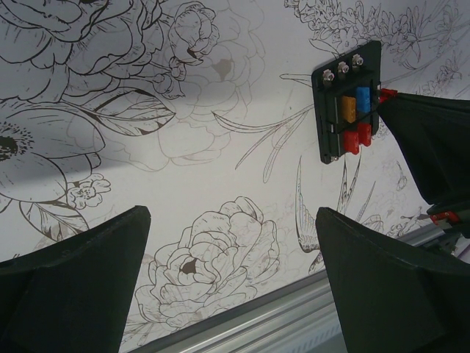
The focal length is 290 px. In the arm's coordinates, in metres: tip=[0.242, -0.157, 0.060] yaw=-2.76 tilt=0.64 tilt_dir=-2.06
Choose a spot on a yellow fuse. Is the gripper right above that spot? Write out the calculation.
Yellow fuse: pixel (348, 102)
Where the gripper would land: (183, 170)
Offset right in the image ≈ 0.119 m
Offset up in the image ≈ 0.037 m
Image right, in the arm's axes = (cos(yaw), sin(yaw)) = (cos(-2.76), sin(-2.76)) = (-0.928, -0.372)
Image up, in the arm's axes = (-sin(yaw), cos(yaw)) = (0.372, -0.928)
Move = offset right · image right + offset up · image up = 0.119 · (-0.928, -0.372) + 0.037 · (0.372, -0.928) = (-0.097, -0.079) m
Goal = tip + move = (0.242, -0.157) + (-0.097, -0.079) = (0.145, -0.236) m
Length of the move = √((-0.097)² + (-0.079)²) = 0.125 m
Lined up (within 0.02 m)? 0.125 ≥ 0.02, so no
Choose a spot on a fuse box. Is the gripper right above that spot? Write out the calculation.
Fuse box: pixel (345, 84)
Where the gripper would land: (183, 170)
Offset right in the image ≈ 0.127 m
Offset up in the image ≈ 0.047 m
Image right, in the arm's axes = (cos(yaw), sin(yaw)) = (cos(-2.76), sin(-2.76)) = (-0.928, -0.372)
Image up, in the arm's axes = (-sin(yaw), cos(yaw)) = (0.372, -0.928)
Move = offset right · image right + offset up · image up = 0.127 · (-0.928, -0.372) + 0.047 · (0.372, -0.928) = (-0.100, -0.091) m
Goal = tip + move = (0.242, -0.157) + (-0.100, -0.091) = (0.142, -0.248) m
Length of the move = √((-0.100)² + (-0.091)²) = 0.135 m
Lined up (within 0.02 m)? 0.135 ≥ 0.02, so no
